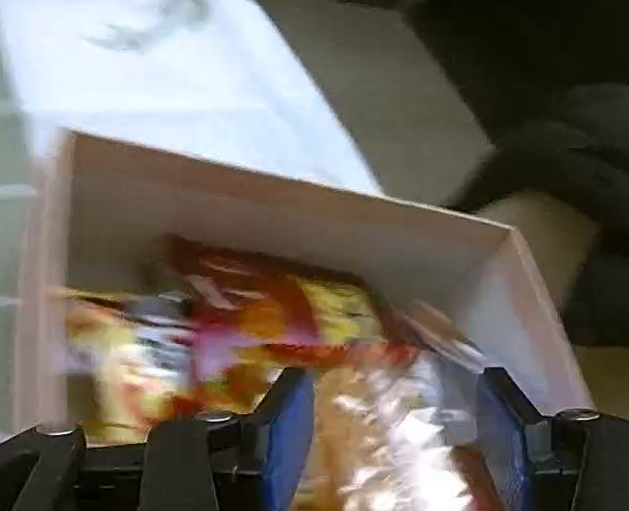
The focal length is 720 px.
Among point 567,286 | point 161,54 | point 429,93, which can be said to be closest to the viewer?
point 161,54

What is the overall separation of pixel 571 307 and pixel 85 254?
0.439 meters

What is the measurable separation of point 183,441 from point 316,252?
179 millimetres

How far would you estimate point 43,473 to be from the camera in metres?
0.084

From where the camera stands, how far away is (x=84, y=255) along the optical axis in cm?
23.9

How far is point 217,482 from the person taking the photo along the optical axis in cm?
9.5

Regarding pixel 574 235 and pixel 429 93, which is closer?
pixel 574 235

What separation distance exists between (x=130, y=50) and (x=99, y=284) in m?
0.148

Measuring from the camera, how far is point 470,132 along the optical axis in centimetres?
211.1

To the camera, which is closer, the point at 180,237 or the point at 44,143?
the point at 180,237

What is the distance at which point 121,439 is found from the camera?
0.616ft

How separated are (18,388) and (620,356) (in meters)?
0.503

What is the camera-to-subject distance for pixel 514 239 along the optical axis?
0.298m

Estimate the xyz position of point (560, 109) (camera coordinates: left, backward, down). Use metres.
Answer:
(-0.221, -0.615, -0.132)

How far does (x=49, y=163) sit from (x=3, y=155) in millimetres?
82

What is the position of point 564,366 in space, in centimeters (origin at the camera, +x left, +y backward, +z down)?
(-9.9, -27.5, 4.6)

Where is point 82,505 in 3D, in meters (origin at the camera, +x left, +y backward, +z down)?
(0.032, -0.090, 0.034)

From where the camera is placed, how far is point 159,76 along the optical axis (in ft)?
1.125

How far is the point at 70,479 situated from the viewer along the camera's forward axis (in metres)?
0.086

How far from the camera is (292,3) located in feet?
6.732

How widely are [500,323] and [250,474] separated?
23.2 centimetres

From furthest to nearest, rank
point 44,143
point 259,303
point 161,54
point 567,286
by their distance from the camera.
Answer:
point 567,286 → point 161,54 → point 44,143 → point 259,303

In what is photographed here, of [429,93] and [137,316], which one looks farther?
[429,93]
